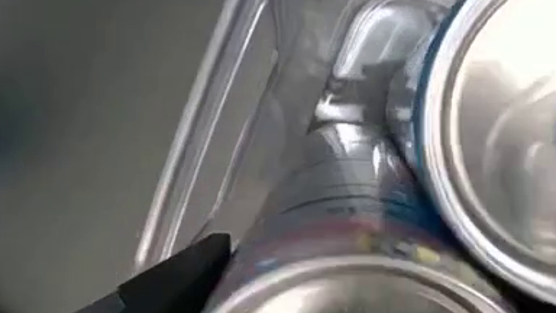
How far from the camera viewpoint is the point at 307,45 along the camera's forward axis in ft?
0.670

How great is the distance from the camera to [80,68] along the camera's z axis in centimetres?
22.9

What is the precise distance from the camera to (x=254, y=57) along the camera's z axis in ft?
0.689

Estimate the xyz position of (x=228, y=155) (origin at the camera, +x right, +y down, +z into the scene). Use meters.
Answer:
(-0.023, 0.000, 0.219)

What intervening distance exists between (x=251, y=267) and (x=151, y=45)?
0.173 m

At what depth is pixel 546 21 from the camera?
0.058m

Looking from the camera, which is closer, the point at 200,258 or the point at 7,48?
the point at 200,258

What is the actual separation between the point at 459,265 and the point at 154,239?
19.0 centimetres

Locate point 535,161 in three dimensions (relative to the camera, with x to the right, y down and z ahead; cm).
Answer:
(3.4, 0.1, 6.0)

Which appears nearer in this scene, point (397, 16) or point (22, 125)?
point (397, 16)

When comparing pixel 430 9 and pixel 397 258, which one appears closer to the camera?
pixel 397 258

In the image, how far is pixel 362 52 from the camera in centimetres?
19.8

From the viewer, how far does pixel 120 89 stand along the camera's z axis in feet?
0.741

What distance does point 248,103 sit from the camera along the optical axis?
0.213 m

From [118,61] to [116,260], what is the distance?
0.319 feet

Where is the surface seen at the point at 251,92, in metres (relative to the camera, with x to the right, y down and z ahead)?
(-0.012, -0.029, 0.212)

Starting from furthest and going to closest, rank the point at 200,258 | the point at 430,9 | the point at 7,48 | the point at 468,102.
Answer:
1. the point at 7,48
2. the point at 430,9
3. the point at 200,258
4. the point at 468,102

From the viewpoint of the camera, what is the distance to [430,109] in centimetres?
6.2

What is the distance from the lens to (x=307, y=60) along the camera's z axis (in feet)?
0.673

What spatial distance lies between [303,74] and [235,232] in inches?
3.14

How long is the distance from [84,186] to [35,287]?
6.5 centimetres

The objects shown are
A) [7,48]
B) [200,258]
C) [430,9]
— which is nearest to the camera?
[200,258]

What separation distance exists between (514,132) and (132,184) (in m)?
0.199
